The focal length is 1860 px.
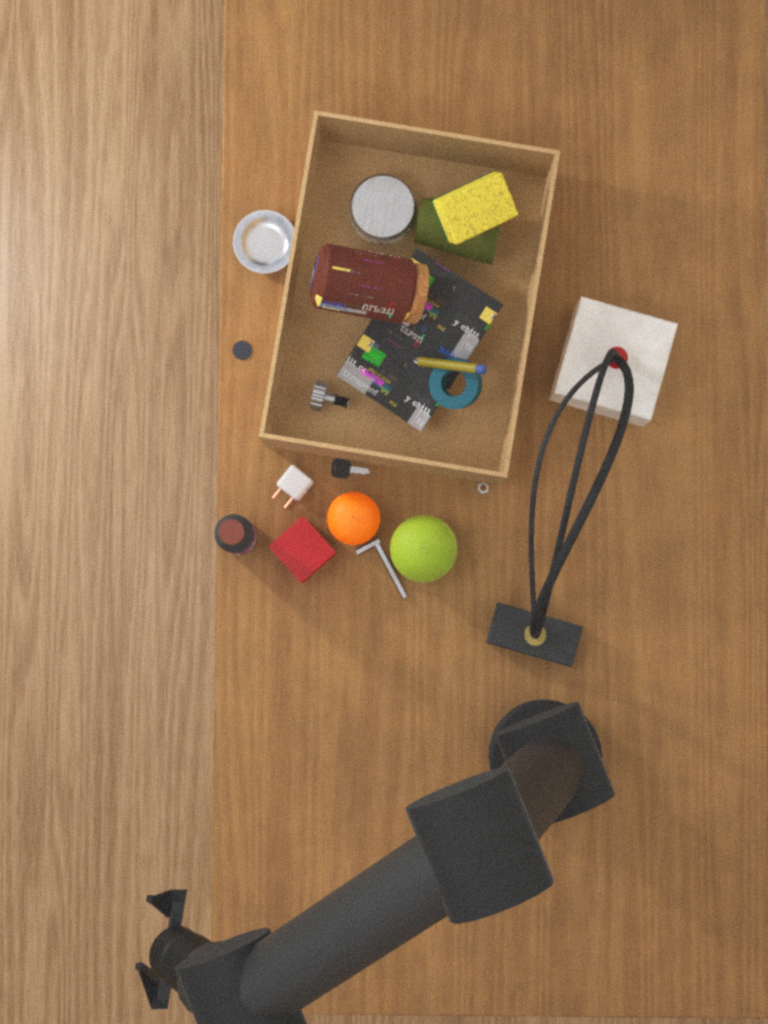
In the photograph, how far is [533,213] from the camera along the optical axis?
235.0cm

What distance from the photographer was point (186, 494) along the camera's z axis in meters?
2.94

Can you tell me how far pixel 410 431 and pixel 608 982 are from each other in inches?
28.59

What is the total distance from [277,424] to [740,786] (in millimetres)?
733

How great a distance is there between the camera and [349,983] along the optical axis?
229.6cm

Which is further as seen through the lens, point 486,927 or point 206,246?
point 206,246

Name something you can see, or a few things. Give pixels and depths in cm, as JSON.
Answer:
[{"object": "can", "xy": [382, 209], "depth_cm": 231.4}, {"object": "bolt", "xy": [326, 397], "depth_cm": 230.8}]

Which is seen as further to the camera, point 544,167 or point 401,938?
point 544,167

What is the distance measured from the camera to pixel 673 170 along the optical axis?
2356mm

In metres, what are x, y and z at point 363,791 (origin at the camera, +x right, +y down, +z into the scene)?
(-0.025, 0.347, 2.310)

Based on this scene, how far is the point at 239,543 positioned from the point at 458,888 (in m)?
0.65

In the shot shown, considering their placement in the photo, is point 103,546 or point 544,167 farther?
point 103,546

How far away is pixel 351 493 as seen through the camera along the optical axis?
228.9 centimetres

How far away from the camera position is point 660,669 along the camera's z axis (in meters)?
2.32

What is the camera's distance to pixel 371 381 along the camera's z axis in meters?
2.30

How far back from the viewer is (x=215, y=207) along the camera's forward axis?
9.724 feet

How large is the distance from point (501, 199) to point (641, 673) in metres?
0.61

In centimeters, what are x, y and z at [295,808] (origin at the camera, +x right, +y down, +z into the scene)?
(-11.0, 36.8, 230.8)
